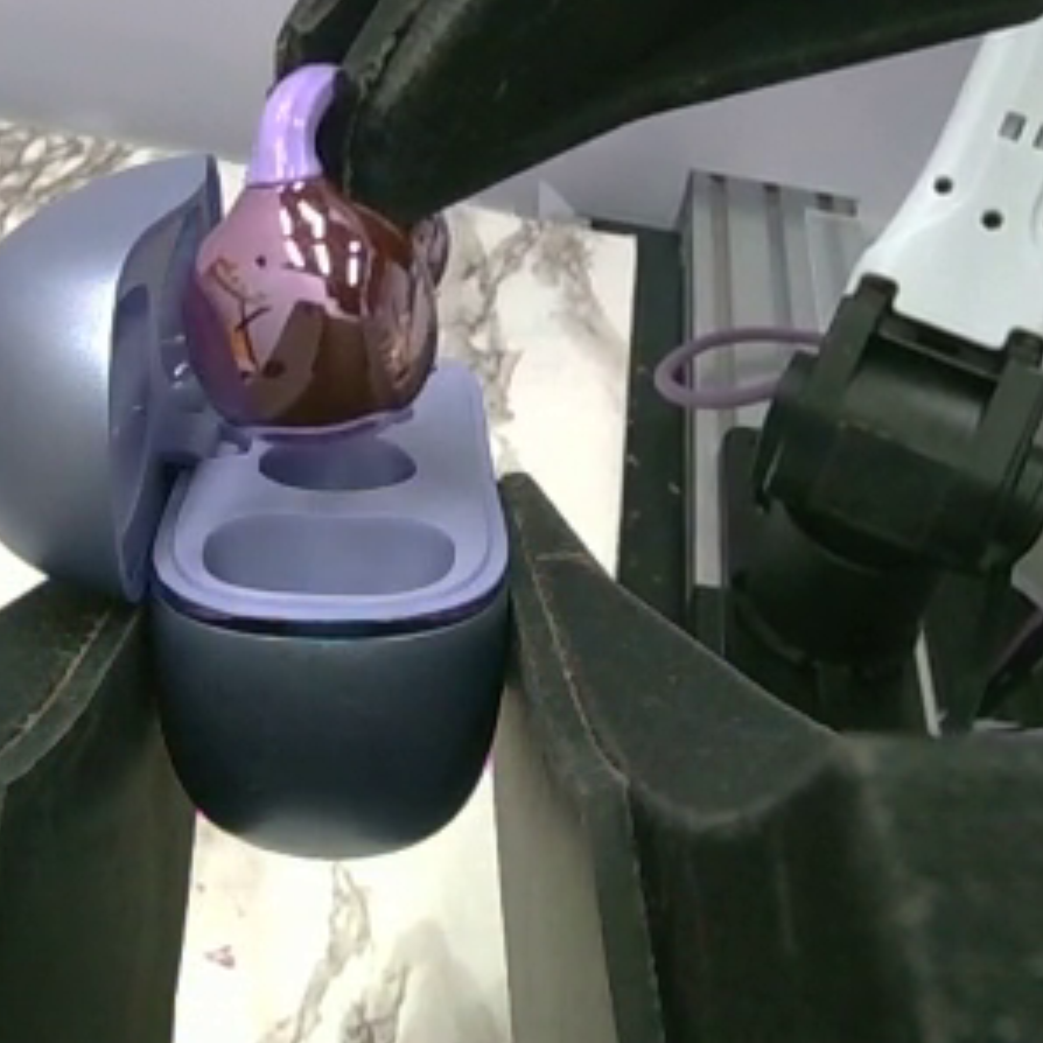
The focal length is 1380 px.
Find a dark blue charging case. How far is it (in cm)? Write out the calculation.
Position in the image: (316, 579)
Edges: (48, 208), (479, 782)
Size in pixels = sqrt((479 - 48)^2 + (782 - 208)^2) = 718 px
Actual size ≈ 5.4 cm
Depth = focal length * actual size / size in pixels = 1380 * 5.4 / 718 = 10.4 cm
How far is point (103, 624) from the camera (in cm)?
9.4
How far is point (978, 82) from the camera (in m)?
0.42
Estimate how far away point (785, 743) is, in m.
0.07
